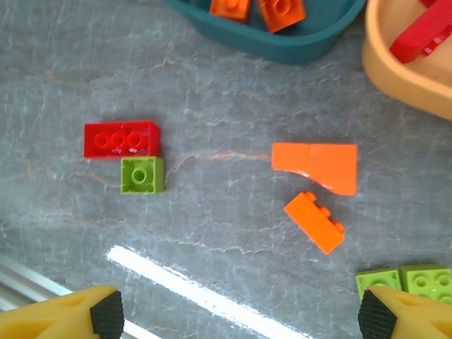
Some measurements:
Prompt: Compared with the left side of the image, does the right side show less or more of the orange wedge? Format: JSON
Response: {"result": "more"}

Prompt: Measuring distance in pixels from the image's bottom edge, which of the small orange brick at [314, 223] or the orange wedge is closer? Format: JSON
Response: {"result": "the small orange brick"}

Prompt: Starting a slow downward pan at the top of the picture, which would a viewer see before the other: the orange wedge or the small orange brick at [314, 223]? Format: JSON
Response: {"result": "the orange wedge"}

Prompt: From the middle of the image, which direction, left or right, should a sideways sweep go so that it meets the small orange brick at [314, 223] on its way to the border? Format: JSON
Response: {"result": "right"}

